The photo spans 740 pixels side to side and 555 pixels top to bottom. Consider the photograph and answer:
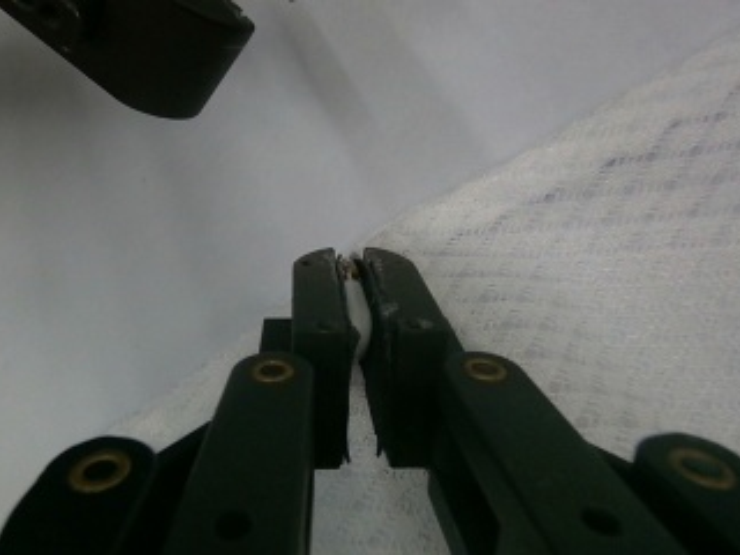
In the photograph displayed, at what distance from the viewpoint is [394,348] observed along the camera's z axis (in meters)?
0.08

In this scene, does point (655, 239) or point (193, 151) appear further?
point (193, 151)

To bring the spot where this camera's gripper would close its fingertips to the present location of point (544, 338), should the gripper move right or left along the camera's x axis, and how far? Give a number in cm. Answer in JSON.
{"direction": "right", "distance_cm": 3.7}

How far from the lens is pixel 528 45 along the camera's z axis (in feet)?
0.43

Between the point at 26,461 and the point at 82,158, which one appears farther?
the point at 82,158

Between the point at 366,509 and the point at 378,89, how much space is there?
0.10 metres

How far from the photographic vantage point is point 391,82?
0.14 metres

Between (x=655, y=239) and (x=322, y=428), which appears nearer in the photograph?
(x=322, y=428)

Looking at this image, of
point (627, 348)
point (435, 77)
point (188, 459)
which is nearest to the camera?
point (188, 459)

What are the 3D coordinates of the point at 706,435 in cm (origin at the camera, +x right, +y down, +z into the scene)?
(5.8, 2.8, 9.3)

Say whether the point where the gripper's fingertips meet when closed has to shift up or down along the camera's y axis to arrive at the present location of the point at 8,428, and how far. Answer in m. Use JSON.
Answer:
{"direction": "down", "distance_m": 0.033}

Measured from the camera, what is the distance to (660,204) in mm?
110

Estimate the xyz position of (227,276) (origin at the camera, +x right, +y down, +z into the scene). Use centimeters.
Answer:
(-3.7, 0.0, 12.7)

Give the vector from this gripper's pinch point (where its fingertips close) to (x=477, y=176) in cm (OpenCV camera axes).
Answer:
(2.8, -3.2, 0.9)

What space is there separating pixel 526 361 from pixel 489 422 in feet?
0.15

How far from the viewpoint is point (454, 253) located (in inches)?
4.55

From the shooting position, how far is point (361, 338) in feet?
0.29

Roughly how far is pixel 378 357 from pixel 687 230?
7.0 cm

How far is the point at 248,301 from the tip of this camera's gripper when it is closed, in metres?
0.03

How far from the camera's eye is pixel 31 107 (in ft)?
0.55

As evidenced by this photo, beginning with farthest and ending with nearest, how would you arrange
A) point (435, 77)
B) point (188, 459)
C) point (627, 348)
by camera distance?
point (435, 77)
point (627, 348)
point (188, 459)

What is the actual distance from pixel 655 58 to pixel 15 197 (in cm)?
18.8

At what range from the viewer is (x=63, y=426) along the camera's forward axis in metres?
0.12

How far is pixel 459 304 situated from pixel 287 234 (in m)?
0.05

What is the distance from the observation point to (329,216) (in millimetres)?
127

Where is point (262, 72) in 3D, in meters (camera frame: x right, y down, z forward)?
(-0.033, -0.062, 0.149)

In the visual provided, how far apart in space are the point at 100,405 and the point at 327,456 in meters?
0.08
